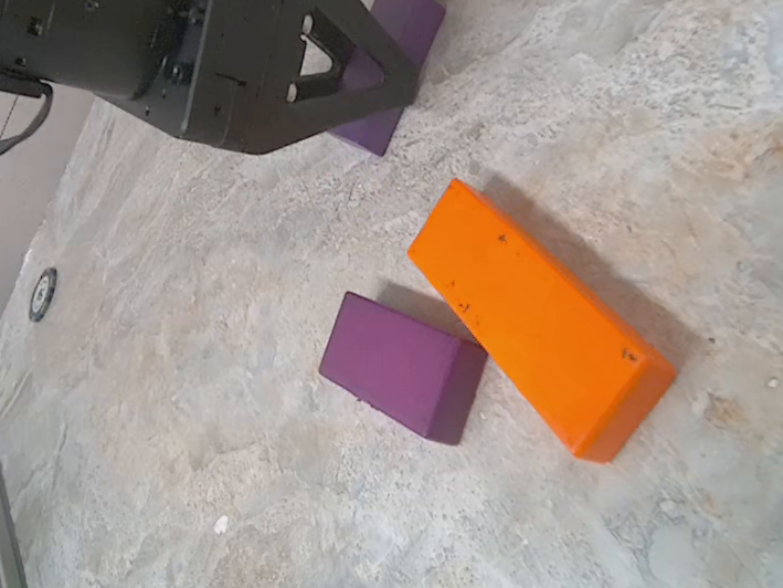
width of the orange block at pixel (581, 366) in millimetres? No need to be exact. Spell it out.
Thirty millimetres.
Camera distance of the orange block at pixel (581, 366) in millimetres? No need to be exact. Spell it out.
One hundred eighty-four millimetres.
